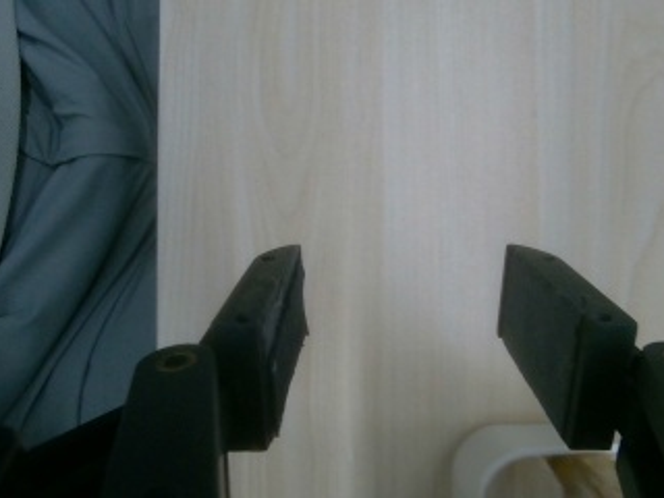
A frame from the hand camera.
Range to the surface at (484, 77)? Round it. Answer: 9in
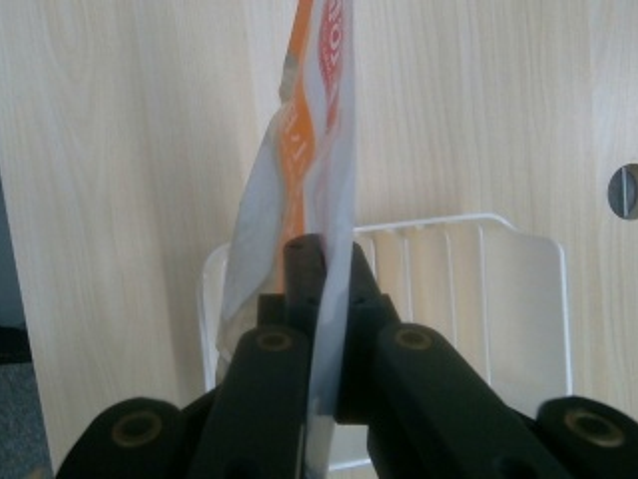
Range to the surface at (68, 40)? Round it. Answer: 12in
